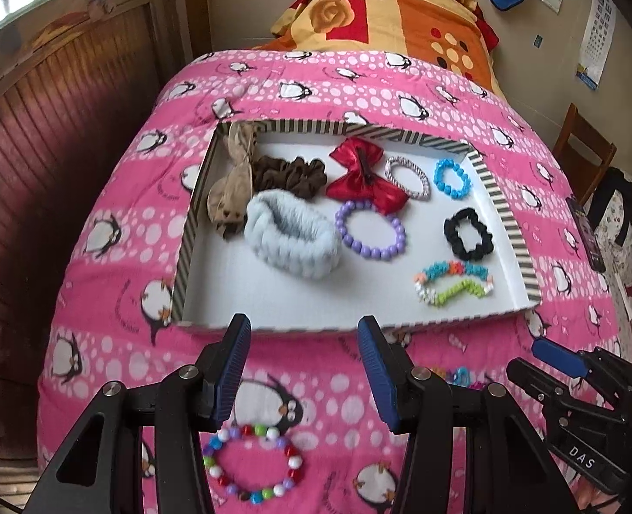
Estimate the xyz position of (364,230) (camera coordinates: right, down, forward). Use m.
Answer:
(0.046, -0.025, 0.254)

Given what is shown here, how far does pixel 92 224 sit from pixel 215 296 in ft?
0.59

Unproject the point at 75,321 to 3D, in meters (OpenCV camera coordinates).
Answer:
(-0.228, 0.061, 0.173)

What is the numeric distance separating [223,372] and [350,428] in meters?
0.14

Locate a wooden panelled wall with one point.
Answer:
[36, 147]

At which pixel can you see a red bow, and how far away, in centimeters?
(365, 175), 25.9 centimeters

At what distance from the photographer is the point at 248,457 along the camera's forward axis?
15.1 cm

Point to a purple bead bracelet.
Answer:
(370,231)

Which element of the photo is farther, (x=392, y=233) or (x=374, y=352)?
(x=392, y=233)

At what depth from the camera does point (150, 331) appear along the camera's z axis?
0.18m

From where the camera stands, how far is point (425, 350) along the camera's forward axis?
0.20m

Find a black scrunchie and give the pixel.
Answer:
[467, 234]

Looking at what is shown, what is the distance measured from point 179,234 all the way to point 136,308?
3.17 inches

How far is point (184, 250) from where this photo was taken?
18.9cm

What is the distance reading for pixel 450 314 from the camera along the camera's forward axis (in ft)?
0.72

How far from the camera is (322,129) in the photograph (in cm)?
28.7

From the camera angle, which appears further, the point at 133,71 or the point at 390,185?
the point at 133,71

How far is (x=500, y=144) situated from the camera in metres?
0.38

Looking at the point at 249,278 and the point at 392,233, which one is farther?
the point at 392,233

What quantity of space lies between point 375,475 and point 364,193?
0.25m

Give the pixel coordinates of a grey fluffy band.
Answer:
(290, 232)

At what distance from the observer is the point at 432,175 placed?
0.31 m

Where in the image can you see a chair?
(585, 147)
